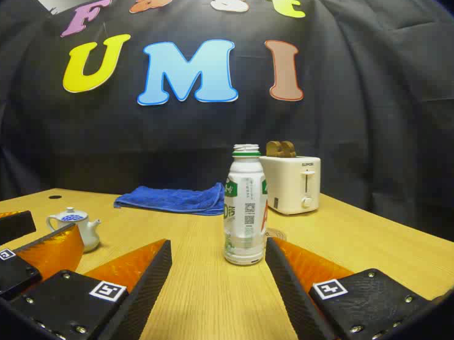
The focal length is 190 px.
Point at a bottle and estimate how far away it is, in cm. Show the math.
Location: (245, 184)
Edges: (224, 204), (267, 204)
Size in the image = 267 - 224 = 43 px
Actual size ≈ 5.7 cm
Depth = focal length × actual size / size in the image = 190 × 5.7 / 43 = 25.2 cm
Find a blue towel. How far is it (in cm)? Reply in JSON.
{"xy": [180, 201], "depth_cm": 52.9}
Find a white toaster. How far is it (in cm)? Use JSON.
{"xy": [291, 172], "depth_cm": 44.5}
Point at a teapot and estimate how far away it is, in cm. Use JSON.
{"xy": [71, 216], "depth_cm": 23.6}
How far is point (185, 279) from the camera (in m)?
0.213
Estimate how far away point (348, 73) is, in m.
0.618
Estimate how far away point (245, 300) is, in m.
0.167
